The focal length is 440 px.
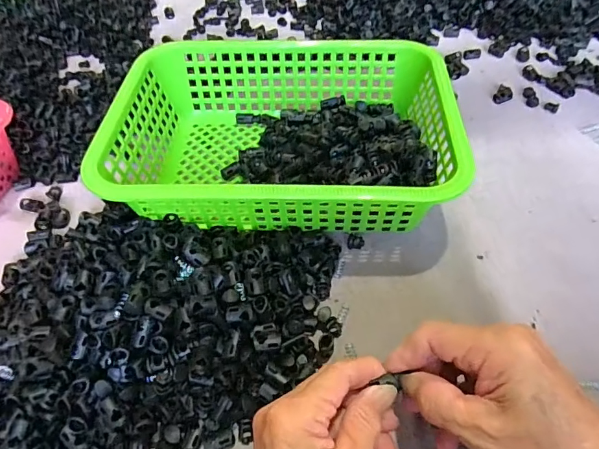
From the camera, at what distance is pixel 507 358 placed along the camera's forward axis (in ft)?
0.712

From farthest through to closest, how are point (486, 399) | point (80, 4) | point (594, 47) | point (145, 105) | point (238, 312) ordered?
point (80, 4) > point (594, 47) > point (145, 105) > point (238, 312) > point (486, 399)

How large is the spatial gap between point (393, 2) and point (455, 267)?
0.412m

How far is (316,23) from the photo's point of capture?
634 millimetres

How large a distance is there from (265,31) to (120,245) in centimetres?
41.6

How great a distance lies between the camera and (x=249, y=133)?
1.583 feet

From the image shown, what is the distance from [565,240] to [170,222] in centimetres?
33.3

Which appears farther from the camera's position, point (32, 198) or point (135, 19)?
point (135, 19)

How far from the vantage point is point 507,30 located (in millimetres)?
593

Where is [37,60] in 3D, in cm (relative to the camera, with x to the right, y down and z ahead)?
(-35.6, -22.3, 60.2)

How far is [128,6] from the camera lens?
66.8cm

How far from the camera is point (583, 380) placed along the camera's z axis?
0.304 metres

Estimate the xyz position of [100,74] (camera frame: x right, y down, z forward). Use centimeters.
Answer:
(-26.0, -19.6, 57.8)

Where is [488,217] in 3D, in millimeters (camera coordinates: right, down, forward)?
(169, -6, 395)

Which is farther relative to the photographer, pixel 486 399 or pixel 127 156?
pixel 127 156

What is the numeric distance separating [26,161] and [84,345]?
10.22 inches

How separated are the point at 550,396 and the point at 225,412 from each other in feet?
0.619

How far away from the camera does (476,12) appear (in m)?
0.610

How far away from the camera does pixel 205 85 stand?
48.2cm

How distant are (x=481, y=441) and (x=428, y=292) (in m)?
0.149

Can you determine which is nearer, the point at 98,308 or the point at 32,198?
the point at 98,308

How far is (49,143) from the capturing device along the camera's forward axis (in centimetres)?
47.8

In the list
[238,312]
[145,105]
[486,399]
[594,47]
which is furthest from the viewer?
[594,47]
